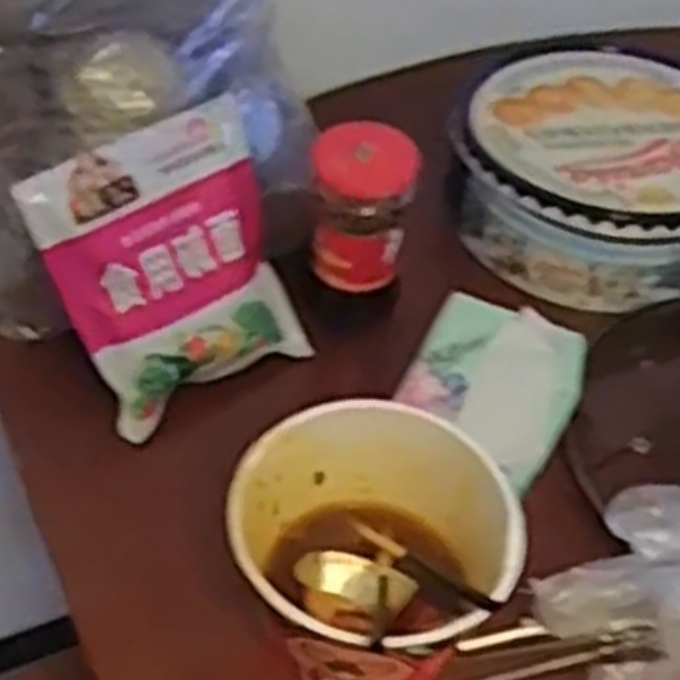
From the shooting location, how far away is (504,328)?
756 mm

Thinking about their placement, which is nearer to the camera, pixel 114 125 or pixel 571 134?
pixel 114 125

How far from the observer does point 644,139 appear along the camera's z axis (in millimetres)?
883

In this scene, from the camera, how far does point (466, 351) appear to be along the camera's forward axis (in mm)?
743

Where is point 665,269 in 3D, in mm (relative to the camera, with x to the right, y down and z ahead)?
(219, -48, 834)

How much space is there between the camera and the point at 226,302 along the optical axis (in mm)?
781

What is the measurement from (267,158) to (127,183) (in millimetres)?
106

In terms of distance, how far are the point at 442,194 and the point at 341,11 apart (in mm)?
232

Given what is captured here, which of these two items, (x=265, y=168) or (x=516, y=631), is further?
(x=265, y=168)

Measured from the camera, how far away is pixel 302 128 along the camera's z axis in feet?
2.711

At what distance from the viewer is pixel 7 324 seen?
2.665 feet

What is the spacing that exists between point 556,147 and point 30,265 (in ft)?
1.224

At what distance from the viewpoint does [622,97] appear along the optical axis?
0.917 meters

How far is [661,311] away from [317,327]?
0.807ft

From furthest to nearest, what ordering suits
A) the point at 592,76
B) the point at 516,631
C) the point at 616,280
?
1. the point at 592,76
2. the point at 616,280
3. the point at 516,631

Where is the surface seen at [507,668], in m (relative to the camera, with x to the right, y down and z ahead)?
(0.094, 0.184, 0.679)

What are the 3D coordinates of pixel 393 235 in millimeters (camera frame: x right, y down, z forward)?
(34, -67, 792)

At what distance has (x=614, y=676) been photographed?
2.116ft

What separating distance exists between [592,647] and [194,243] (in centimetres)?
33.6

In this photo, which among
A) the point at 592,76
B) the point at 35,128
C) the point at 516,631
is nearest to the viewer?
the point at 516,631

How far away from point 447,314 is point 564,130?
206 mm

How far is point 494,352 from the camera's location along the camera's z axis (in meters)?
0.742
